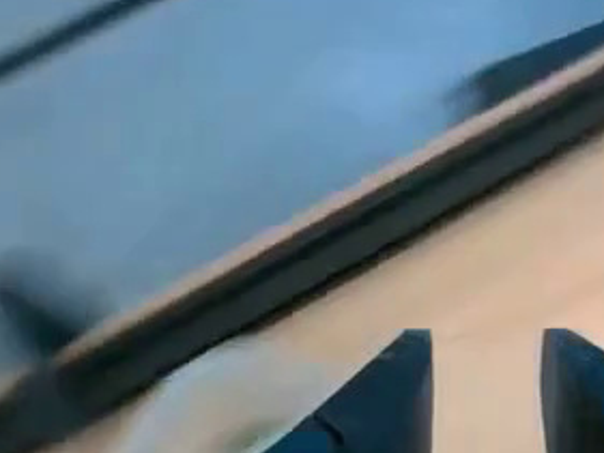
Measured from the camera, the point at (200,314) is 10.3 inches away.
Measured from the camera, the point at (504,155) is 10.4 inches away.
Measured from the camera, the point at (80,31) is 57.7 inches away.
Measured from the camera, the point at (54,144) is 53.7 inches away.
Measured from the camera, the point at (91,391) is 10.1 inches away.
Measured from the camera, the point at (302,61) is 51.4 inches away.
